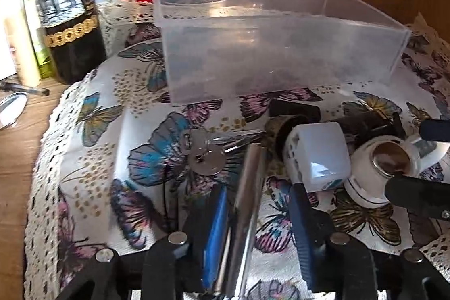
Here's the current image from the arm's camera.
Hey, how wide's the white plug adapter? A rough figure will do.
~4 centimetres
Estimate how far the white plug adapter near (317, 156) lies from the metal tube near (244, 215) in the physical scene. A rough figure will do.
~5 centimetres
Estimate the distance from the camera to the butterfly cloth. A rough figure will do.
~14 centimetres
